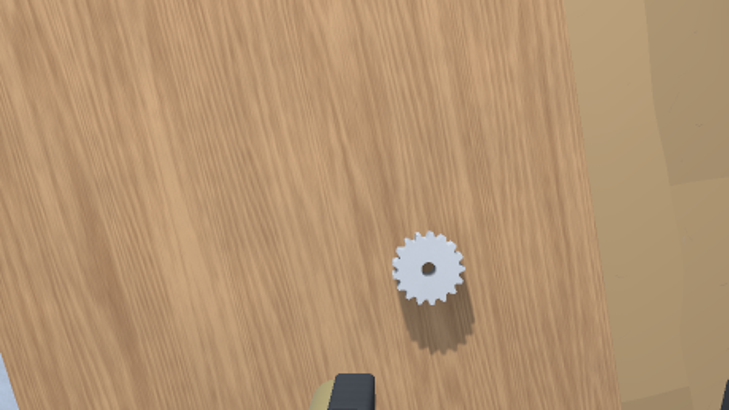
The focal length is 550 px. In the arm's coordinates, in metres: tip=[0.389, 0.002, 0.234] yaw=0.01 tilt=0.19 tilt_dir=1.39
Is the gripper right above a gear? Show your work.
Gear: pixel (431, 280)
Where the gripper would land: (444, 271)
Offset right in the image ~ -0.008 m
Offset up in the image ~ -0.006 m
Image right, in the arm's axes = (cos(yaw), sin(yaw)) = (cos(0.01), sin(0.01)) = (1.000, 0.010)
Image up, in the arm's axes = (-sin(yaw), cos(yaw)) = (-0.010, 1.000)
Move = offset right * image right + offset up * image up = -0.008 * (1.000, 0.010) + (-0.006) * (-0.010, 1.000) = (-0.008, -0.006) m
Goal = tip + move = (0.389, 0.002) + (-0.008, -0.006) = (0.381, -0.004) m
Distance to move = sqrt((-0.008)**2 + (-0.006)**2) = 0.010 m
Lined up (within 0.02 m)? 0.010 < 0.02, so yes
